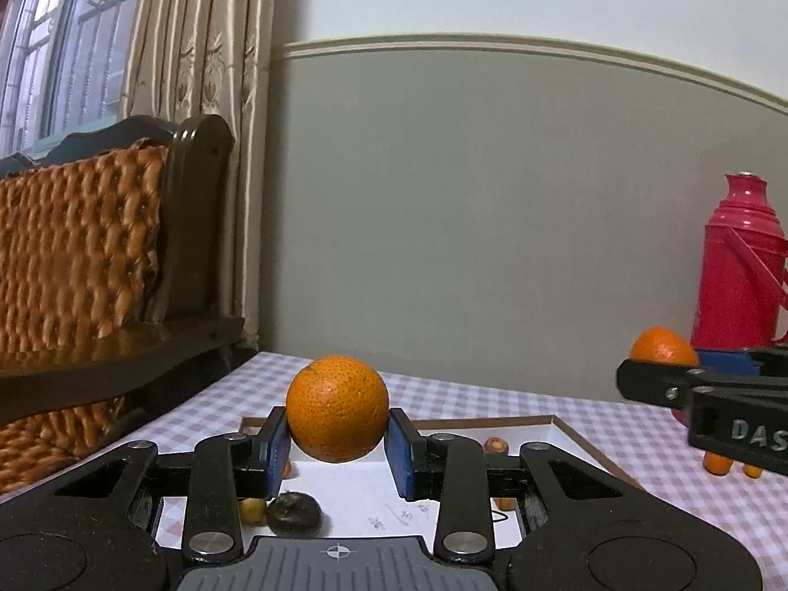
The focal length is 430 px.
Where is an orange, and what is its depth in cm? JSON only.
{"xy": [337, 400], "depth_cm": 13.3}
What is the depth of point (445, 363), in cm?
68.9
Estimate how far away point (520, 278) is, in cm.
62.8
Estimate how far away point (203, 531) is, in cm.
6.4
